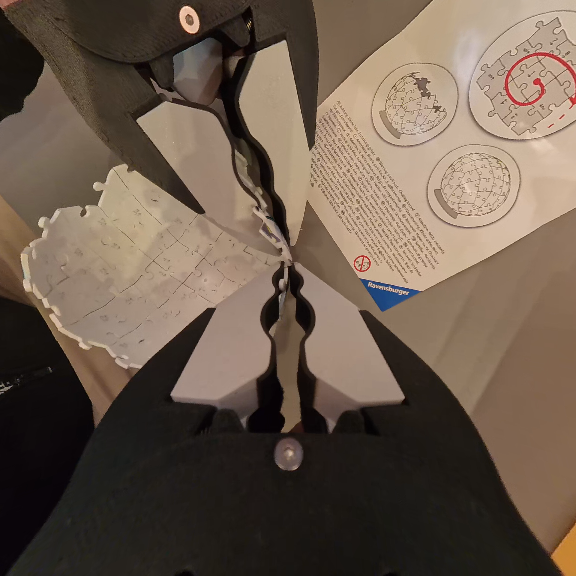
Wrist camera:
1. How far into the scene is the instruction sheet located at <436, 174>, counting from the camera?
15.6 centimetres
2. What's the distance from my viewpoint to the shell located at <124, 268>?
16.7 centimetres
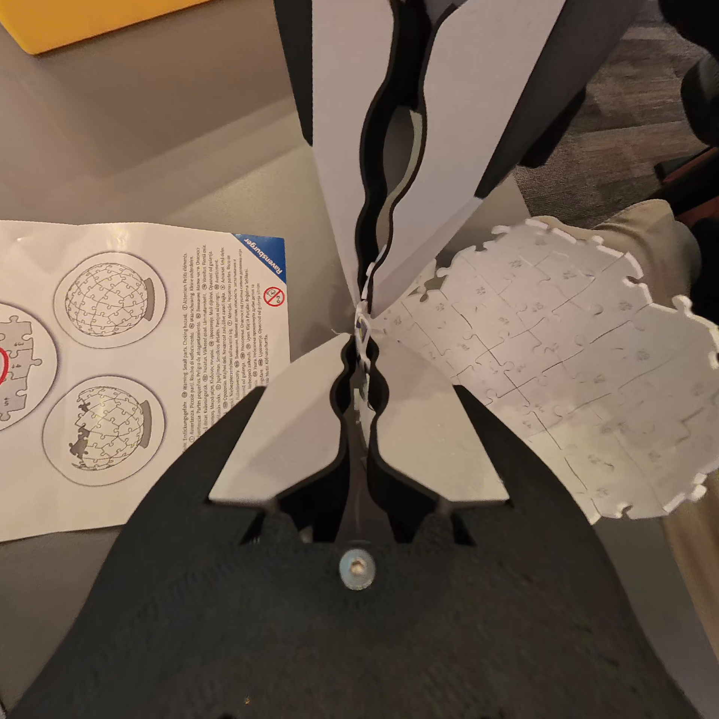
3. How far into the scene is the grey table located at <155, 136>, counting from the camera?
17.4 centimetres
4. What's the distance from my viewpoint to the half-built puzzle ball shell located at <564, 369>?
15.3 centimetres
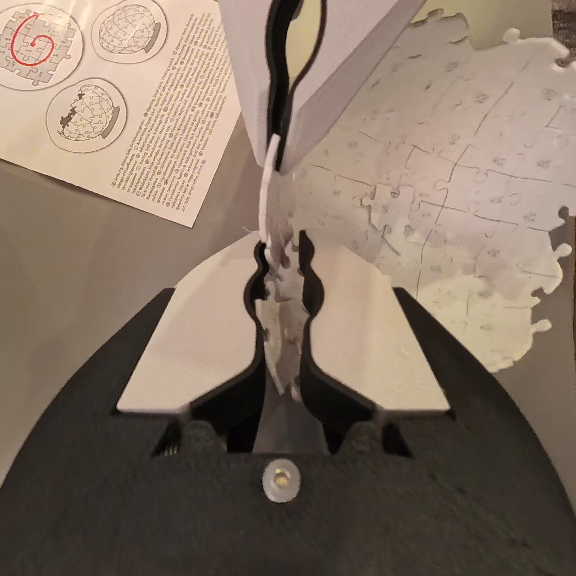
5. How far into the scene is point <304, 192>, counting from the camera?
15.3 centimetres
6. What's the distance from my viewpoint to the puzzle shell located at <479, 191>?
15.3 centimetres
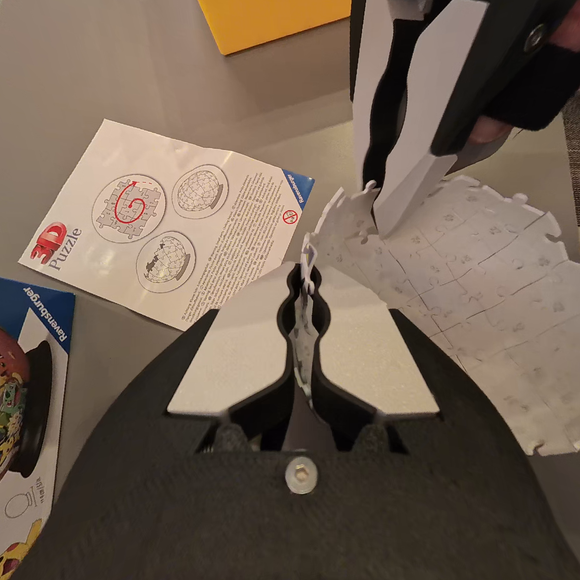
7. How far into the scene is the tabletop located at <84, 83>, counting from the camera?
27.4 centimetres
8. What's the distance from my viewpoint to the puzzle shell located at <471, 312>?
15.5 centimetres
